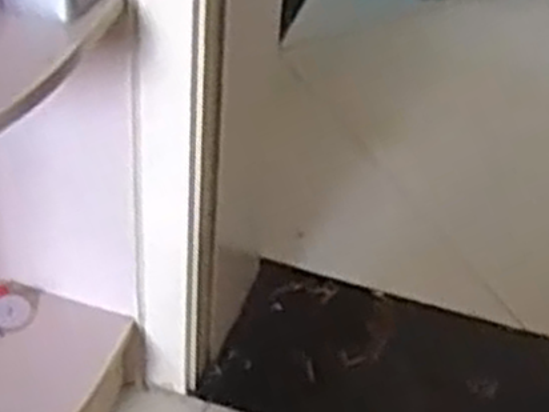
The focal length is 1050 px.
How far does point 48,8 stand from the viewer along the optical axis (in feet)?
2.899

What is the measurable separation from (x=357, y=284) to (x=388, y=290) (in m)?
0.042

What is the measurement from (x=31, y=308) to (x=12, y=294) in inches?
1.53

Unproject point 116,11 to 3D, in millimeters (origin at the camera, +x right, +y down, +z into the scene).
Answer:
(-141, -173, 927)

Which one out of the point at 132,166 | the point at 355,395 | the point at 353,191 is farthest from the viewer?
the point at 353,191

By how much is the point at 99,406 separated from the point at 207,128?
34.3cm

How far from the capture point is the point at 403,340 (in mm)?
1388

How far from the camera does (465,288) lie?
1.408 meters

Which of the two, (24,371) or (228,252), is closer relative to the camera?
(24,371)

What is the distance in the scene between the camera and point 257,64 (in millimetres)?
1525

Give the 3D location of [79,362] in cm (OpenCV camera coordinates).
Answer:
(-22.1, 17.7, 116.3)

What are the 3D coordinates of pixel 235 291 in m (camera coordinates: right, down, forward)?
(-0.055, 0.117, 1.430)

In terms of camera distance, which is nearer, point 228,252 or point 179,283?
point 179,283

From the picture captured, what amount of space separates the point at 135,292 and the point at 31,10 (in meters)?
0.469

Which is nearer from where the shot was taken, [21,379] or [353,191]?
[21,379]

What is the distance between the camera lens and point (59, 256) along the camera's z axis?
124.5 cm

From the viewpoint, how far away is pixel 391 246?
4.750ft

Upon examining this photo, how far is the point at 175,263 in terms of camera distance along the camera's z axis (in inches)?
48.85

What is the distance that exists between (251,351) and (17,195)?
385 mm

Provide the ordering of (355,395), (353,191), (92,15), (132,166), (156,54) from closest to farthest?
(92,15)
(156,54)
(132,166)
(355,395)
(353,191)

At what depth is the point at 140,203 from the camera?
47.10 inches

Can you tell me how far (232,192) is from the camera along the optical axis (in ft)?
4.896

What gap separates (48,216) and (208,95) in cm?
25.8
